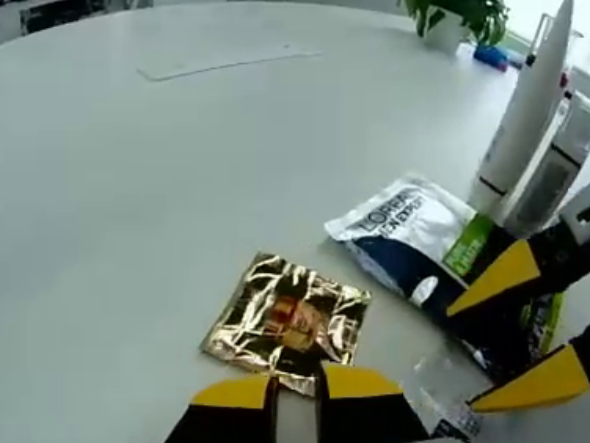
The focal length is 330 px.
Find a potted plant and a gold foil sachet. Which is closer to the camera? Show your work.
Potted plant: at (452, 0), depth: about 70.1 cm
Gold foil sachet: at (287, 319), depth: about 15.0 cm
Depths: 15.0 < 70.1
Answer: gold foil sachet
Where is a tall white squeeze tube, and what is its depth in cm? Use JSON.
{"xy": [535, 99], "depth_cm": 15.6}
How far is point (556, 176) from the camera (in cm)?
17.1
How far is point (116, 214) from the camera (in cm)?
18.3
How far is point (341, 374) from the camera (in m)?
0.090
